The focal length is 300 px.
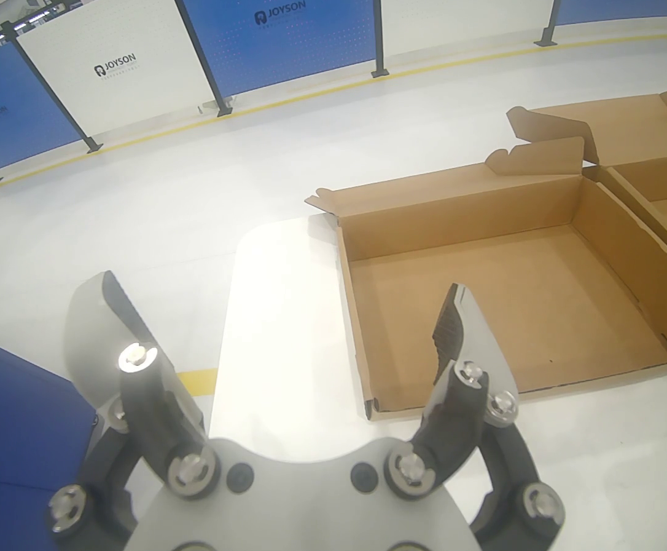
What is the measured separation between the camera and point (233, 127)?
8.194 feet

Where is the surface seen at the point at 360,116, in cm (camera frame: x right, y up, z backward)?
(20.6, 121.9, -225.3)

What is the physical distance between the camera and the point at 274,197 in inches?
69.54

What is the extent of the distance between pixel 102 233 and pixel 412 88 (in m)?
2.600

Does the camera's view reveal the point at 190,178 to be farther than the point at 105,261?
Yes

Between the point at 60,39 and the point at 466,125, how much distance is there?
10.833ft

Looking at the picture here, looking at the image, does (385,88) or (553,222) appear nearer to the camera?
(553,222)

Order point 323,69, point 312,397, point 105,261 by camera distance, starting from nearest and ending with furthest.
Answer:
point 312,397 → point 105,261 → point 323,69

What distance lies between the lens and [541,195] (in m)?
0.380

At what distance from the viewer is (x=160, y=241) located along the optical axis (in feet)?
5.443

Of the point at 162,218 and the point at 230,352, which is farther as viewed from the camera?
the point at 162,218

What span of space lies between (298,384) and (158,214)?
1.956 m

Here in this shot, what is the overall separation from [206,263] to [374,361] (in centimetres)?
138.7

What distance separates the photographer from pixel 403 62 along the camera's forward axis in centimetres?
270.6

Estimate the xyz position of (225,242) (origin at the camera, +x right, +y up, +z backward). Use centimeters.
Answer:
(-60.0, 18.2, -158.3)

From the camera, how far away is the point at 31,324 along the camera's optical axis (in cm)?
138.6

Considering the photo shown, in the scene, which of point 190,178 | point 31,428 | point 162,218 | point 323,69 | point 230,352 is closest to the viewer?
point 230,352

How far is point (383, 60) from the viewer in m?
2.603

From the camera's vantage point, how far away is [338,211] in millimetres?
388

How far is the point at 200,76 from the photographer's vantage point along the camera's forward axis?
2.503 m

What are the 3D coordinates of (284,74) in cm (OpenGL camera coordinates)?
(-44.7, 183.5, -259.5)

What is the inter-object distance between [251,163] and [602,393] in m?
2.174

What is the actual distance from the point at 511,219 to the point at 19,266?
8.882 feet
